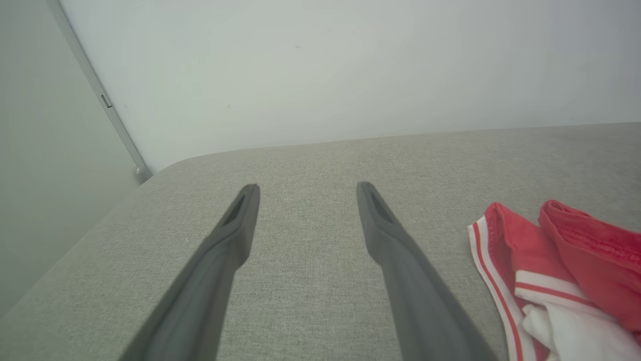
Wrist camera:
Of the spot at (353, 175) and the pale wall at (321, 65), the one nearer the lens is the spot at (353, 175).
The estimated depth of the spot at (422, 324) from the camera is 6 centimetres.
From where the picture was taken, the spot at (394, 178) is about 33 centimetres away.
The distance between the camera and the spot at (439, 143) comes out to 41 centimetres.
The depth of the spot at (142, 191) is 42 centimetres.
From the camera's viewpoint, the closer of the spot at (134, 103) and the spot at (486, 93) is the spot at (486, 93).
